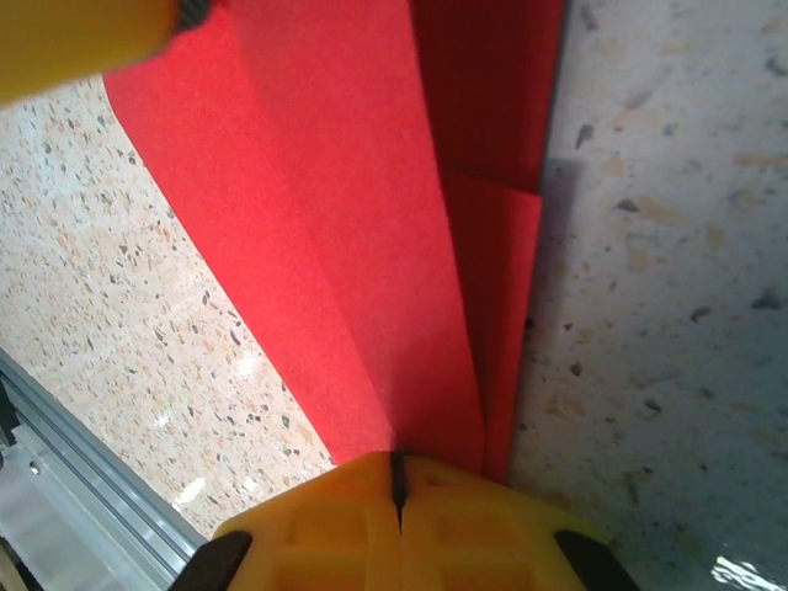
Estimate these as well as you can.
How far sideways, vertically and forward or back is the red sheet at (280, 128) from the tool tip?
A. left by 0.7 inches, down by 2.5 inches, forward by 0.3 inches
B. left by 0.7 inches, up by 2.5 inches, forward by 0.3 inches
B
